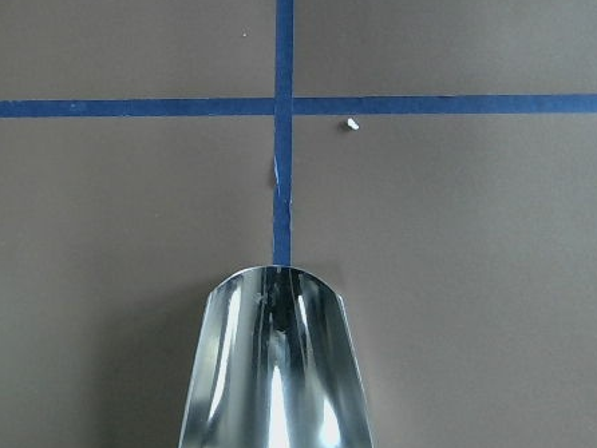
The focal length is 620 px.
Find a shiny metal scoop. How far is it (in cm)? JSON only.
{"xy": [276, 411], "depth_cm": 31.7}
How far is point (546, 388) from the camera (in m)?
0.326
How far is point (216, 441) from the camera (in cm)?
31.7
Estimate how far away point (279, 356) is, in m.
0.323
